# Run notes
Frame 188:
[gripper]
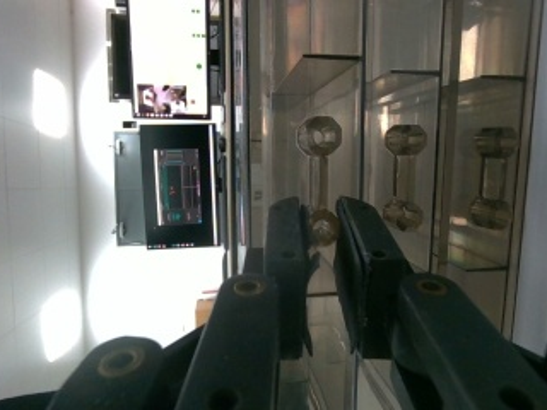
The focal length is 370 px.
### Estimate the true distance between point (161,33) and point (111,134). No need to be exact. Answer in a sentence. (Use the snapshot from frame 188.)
It's about 195 cm.

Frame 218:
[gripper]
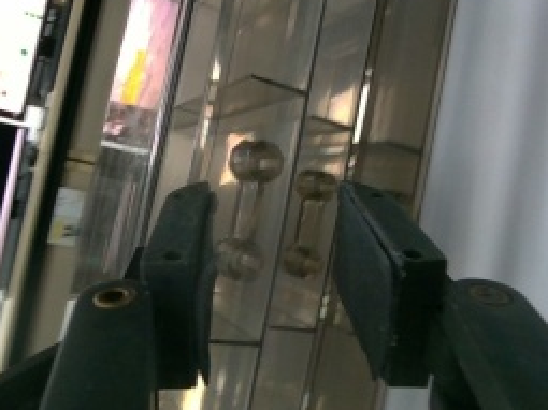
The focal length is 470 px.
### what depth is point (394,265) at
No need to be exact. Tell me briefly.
Approximately 8 cm.

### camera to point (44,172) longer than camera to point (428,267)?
yes

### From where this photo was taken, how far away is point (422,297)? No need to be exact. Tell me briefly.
Approximately 8 cm.

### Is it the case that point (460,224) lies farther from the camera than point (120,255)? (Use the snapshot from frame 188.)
no

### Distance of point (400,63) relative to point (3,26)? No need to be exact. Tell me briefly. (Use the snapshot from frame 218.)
Around 143 cm, point to point.

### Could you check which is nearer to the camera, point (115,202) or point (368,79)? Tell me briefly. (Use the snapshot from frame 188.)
Point (368,79), by the look of it.

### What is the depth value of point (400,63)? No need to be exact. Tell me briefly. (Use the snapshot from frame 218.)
Close to 18 cm.

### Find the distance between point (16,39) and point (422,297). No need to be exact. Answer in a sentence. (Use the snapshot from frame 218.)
They're about 150 cm apart.

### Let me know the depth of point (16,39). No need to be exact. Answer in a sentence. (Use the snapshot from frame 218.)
It's about 127 cm away.

